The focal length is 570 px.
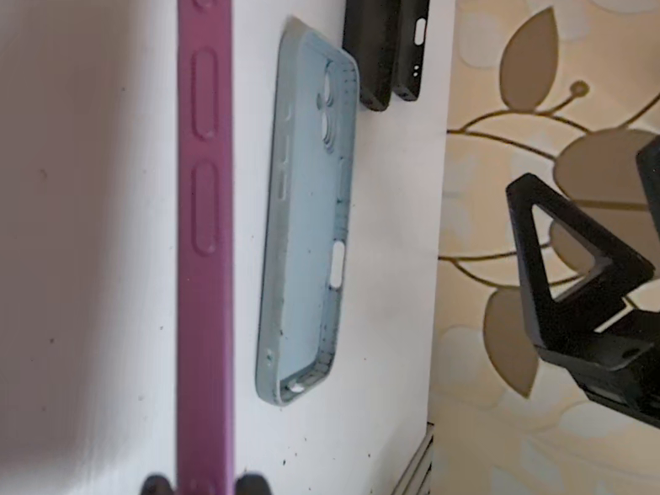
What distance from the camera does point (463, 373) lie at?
720mm

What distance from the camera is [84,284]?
0.131 metres

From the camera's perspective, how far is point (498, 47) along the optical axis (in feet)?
2.286

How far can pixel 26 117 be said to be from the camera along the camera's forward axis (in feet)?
0.354

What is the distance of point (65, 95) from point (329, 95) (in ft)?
0.598

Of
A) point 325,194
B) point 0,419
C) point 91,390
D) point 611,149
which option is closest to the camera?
point 0,419

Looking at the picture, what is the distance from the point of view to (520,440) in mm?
705

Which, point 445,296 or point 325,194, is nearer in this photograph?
point 325,194

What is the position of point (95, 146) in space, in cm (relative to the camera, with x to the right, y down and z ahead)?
(-5.8, -2.3, 12.9)

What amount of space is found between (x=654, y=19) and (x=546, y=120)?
13.4 centimetres

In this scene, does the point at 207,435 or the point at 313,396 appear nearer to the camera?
the point at 207,435

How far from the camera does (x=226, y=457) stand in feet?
0.244

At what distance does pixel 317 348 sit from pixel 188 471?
22.9 cm

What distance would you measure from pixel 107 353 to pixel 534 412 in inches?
24.96

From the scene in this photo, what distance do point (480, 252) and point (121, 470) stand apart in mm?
602

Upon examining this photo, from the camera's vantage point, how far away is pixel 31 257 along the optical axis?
114 mm

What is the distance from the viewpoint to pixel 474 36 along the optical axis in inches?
27.68

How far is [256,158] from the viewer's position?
21.8 cm

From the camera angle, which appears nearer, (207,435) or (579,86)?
(207,435)

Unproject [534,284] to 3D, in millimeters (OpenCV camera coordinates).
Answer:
(98, 16, 318)

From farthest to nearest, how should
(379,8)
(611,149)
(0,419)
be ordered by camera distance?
(611,149) > (379,8) > (0,419)

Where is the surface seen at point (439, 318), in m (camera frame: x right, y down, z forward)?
(0.121, 0.076, 0.726)

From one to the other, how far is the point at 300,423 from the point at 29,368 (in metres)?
0.186
